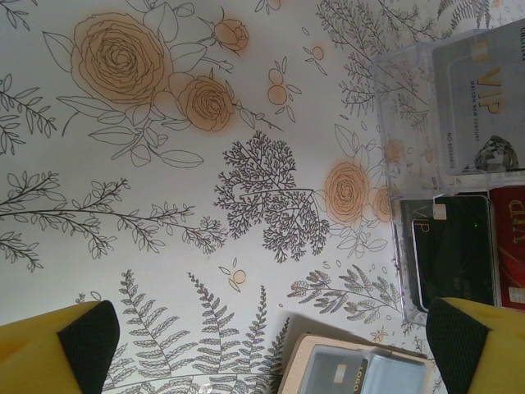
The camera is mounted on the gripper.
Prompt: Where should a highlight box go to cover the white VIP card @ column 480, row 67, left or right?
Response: right

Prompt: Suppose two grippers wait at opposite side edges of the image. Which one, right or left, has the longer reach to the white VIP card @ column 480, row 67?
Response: left

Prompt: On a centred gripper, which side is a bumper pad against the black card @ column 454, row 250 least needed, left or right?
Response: left

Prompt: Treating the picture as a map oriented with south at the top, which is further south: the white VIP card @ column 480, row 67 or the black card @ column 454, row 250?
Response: the white VIP card

